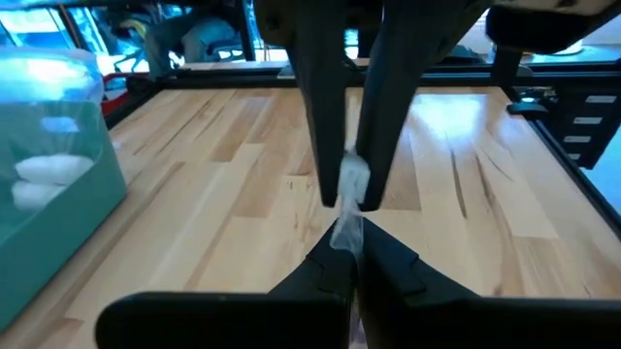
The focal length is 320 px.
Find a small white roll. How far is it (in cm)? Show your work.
Location: (59, 169)
Edge pixels: (54, 155), (54, 183)
Size in the image = 183 − 155 = 28 px
Real size ≈ 3.4 cm
Distance from the camera = focal length × real size / size in the image = 320 × 3.4 / 28 = 38.9 cm
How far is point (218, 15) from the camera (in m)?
2.329
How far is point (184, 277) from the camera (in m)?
0.309
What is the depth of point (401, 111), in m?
0.091
